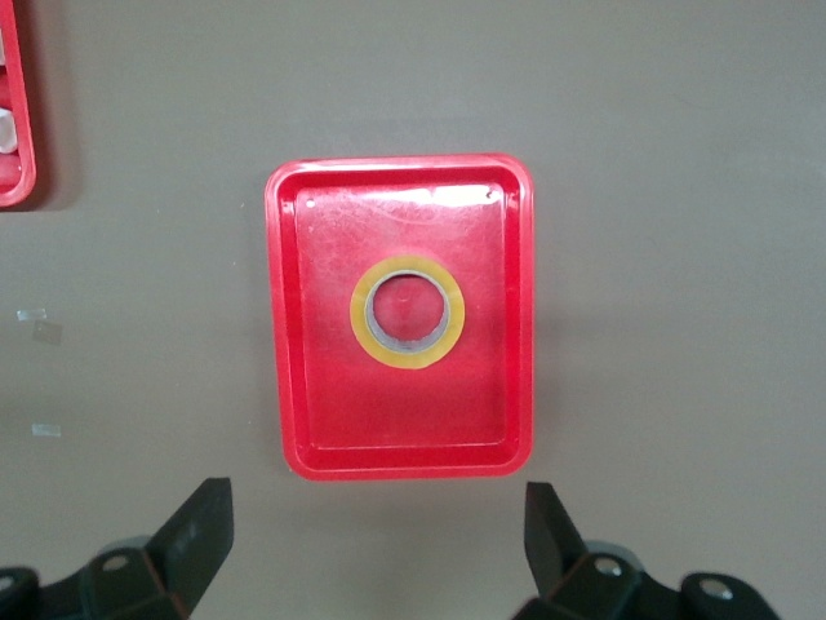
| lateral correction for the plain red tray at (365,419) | Left. |
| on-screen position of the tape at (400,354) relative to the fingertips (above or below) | Above. |
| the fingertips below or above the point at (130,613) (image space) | Above. |
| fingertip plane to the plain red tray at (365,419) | 38 centimeters. |
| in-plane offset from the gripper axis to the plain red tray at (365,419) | 4 centimeters left, 10 centimeters down. |
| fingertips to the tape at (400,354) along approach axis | 33 centimeters. |
